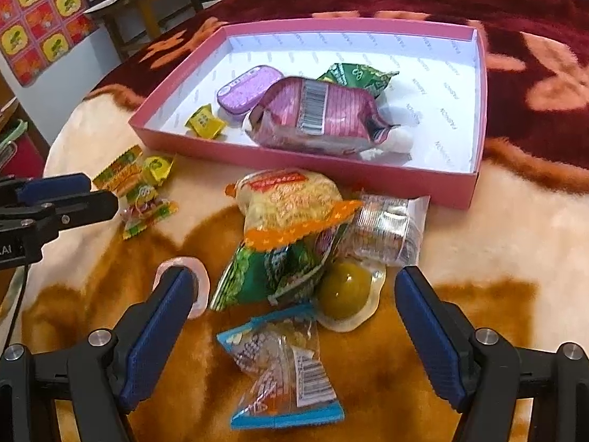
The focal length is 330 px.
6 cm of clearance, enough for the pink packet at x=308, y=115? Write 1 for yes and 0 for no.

1

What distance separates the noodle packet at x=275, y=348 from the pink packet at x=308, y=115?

About 10.8 cm

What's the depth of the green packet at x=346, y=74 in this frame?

About 22.5 cm

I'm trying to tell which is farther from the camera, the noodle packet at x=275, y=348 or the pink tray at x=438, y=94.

The pink tray

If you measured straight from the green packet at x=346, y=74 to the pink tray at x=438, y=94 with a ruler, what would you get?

About 7.8 cm

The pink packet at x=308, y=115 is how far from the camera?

About 15.3 cm

